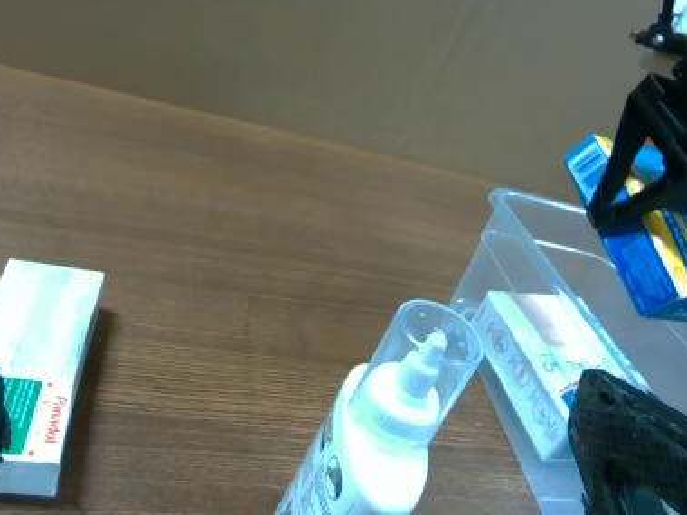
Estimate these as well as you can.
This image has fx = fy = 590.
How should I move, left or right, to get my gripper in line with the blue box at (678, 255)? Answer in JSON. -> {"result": "right"}
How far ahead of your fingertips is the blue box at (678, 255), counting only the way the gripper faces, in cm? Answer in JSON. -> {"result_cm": 20.2}
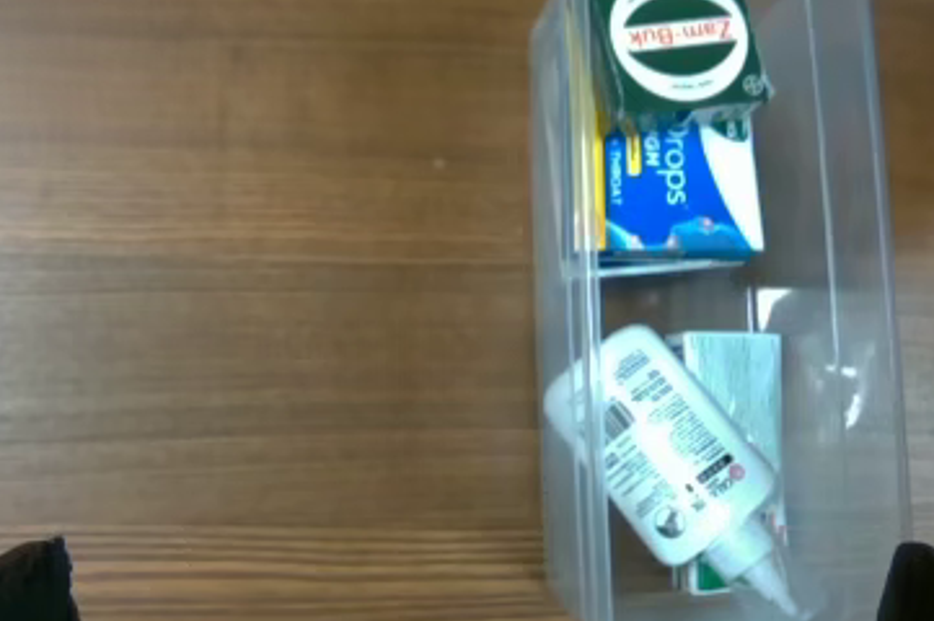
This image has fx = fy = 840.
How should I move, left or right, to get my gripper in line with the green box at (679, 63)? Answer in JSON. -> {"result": "right"}
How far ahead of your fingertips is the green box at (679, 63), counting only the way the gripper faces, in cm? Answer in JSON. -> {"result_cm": 26.1}
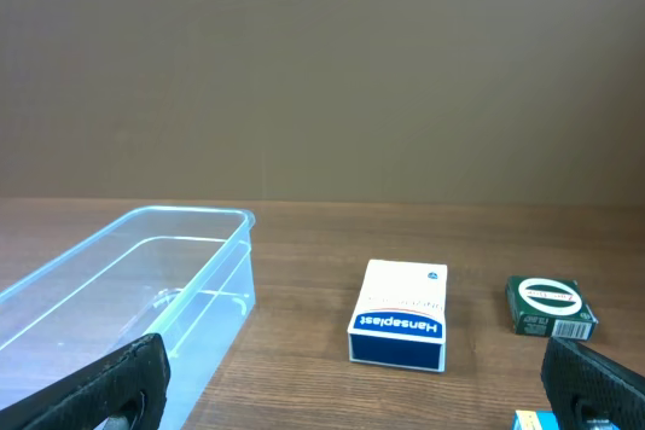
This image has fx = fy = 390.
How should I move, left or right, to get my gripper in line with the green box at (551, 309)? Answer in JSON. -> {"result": "right"}
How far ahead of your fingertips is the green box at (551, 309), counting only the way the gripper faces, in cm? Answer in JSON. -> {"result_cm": 21.3}
